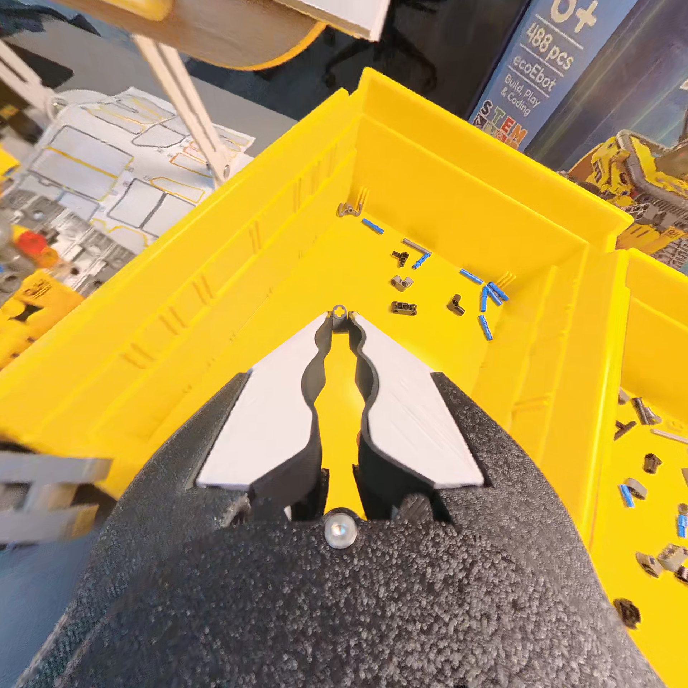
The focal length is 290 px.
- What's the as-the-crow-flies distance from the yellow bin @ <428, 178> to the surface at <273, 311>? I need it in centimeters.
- roughly 16.6 cm
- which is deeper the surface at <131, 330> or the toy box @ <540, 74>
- the toy box @ <540, 74>
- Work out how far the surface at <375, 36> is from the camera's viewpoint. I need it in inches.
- roughly 3.7 in
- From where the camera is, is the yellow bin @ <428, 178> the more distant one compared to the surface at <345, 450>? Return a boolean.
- true
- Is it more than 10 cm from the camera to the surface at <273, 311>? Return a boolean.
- true
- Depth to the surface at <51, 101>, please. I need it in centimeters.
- roughly 23.2 cm
